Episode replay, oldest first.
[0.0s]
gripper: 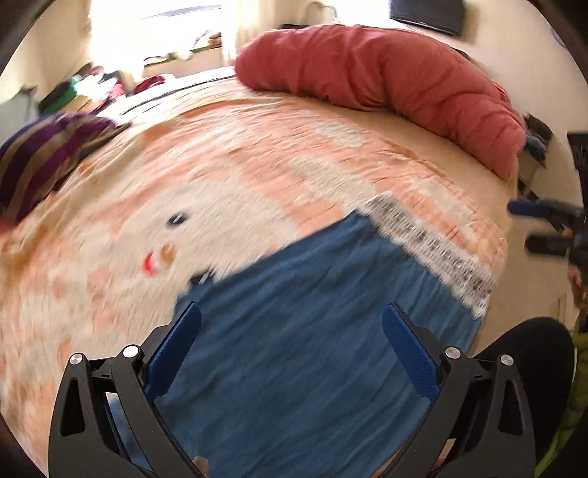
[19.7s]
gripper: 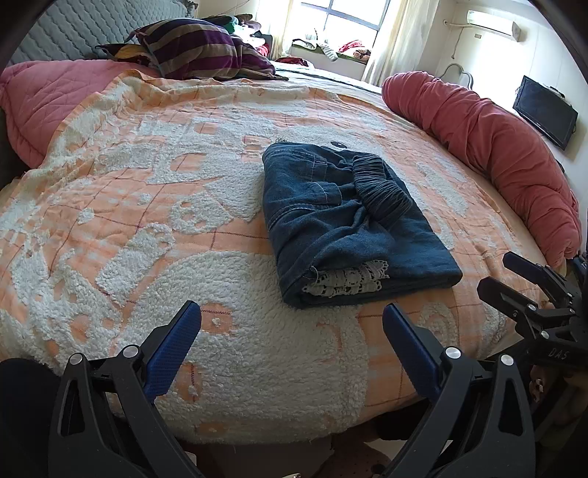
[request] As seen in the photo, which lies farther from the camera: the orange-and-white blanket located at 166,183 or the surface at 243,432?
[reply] I think the orange-and-white blanket located at 166,183.
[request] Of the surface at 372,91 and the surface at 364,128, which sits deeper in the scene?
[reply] I'd go with the surface at 372,91.
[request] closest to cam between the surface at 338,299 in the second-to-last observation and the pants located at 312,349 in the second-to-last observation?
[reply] Should be the pants located at 312,349 in the second-to-last observation.
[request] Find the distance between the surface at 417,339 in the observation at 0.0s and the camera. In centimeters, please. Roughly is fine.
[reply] 7 cm or so.
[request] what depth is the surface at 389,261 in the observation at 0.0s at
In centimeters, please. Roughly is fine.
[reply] Roughly 23 cm.
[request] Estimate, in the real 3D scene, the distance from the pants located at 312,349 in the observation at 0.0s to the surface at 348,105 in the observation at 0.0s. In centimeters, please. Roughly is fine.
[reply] Straight line: 66 cm.
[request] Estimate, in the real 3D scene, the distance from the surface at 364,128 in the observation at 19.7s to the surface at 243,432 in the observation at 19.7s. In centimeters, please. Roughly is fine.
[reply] My estimate is 62 cm.
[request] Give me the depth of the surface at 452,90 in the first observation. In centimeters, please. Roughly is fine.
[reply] Estimated at 39 cm.
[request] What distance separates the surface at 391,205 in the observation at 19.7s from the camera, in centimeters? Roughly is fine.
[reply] It's roughly 17 cm from the lens.
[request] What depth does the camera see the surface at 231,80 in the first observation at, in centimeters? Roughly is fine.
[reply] Maybe 88 cm.
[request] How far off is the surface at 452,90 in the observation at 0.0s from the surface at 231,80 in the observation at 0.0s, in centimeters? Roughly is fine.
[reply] That's roughly 97 cm.
